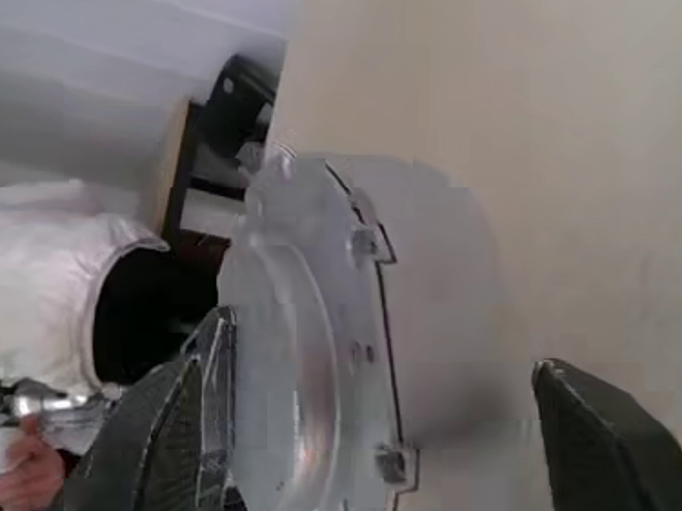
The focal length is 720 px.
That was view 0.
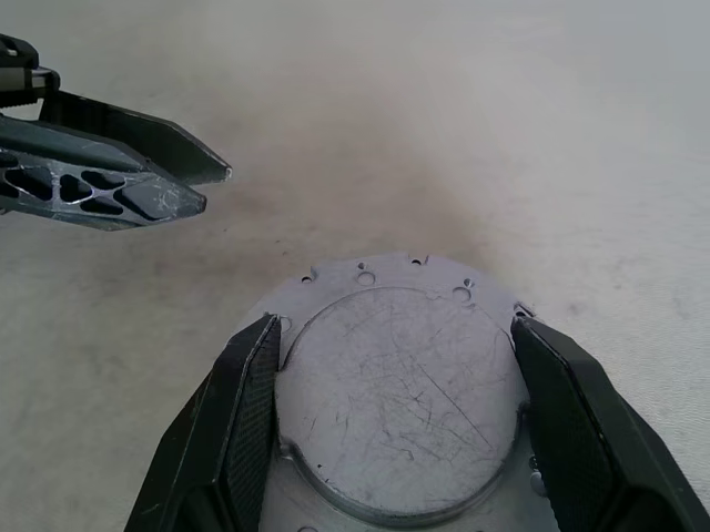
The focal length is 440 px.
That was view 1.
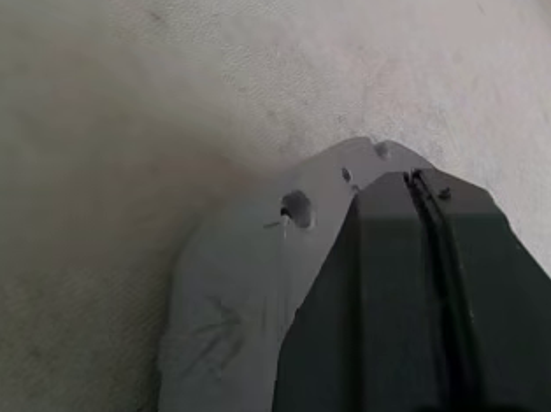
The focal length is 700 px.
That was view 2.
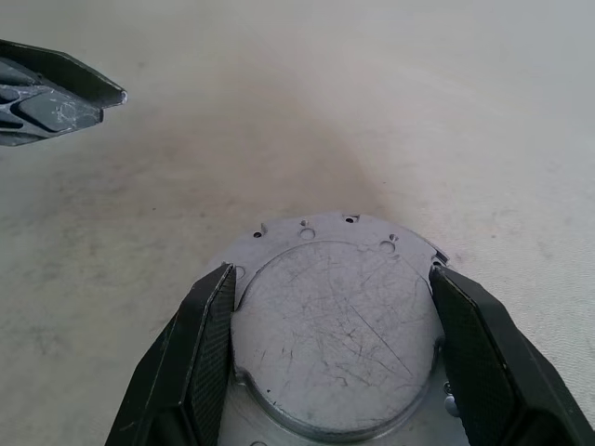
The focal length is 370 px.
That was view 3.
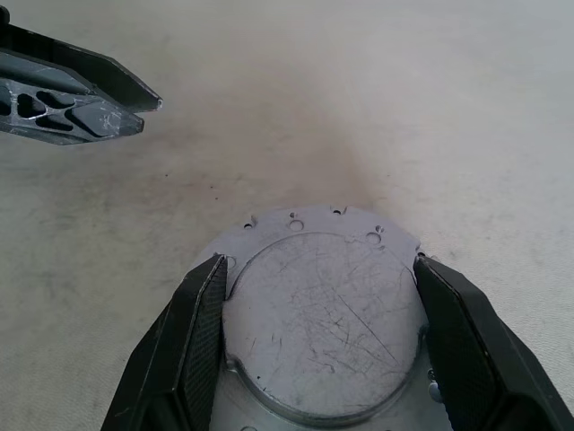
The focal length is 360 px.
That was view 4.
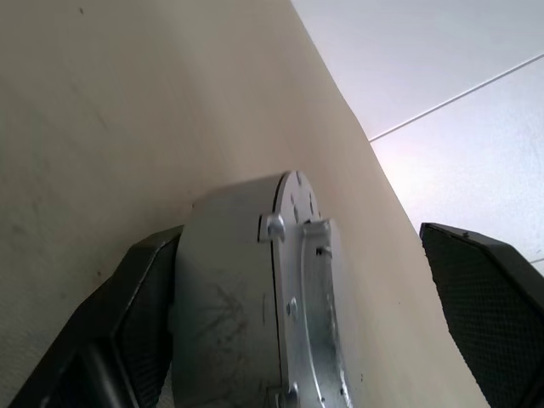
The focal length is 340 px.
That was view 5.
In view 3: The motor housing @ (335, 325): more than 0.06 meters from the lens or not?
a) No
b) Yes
b
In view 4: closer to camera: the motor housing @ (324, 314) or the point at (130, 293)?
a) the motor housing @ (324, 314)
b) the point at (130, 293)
a
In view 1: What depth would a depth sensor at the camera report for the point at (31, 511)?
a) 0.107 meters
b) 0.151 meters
a
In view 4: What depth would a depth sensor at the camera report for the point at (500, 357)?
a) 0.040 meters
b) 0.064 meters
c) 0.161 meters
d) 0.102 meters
b
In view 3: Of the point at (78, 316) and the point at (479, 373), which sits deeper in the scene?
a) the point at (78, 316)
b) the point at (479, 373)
a
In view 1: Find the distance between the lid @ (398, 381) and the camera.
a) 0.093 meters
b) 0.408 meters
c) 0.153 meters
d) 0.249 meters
a
